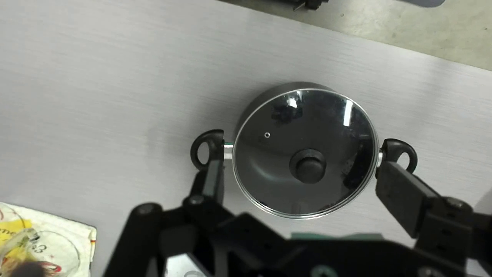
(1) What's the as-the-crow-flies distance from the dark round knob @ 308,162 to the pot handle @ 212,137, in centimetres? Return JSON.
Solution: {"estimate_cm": 16.6}
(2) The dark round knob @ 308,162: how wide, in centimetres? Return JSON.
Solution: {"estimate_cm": 5.9}
